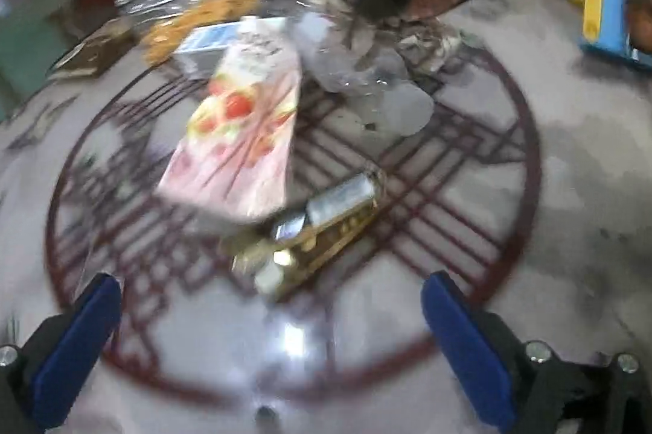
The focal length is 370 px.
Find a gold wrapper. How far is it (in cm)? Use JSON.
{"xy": [305, 232], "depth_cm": 17.8}
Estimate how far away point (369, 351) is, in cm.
16.7
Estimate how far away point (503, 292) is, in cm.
16.4
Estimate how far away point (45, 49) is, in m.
0.936
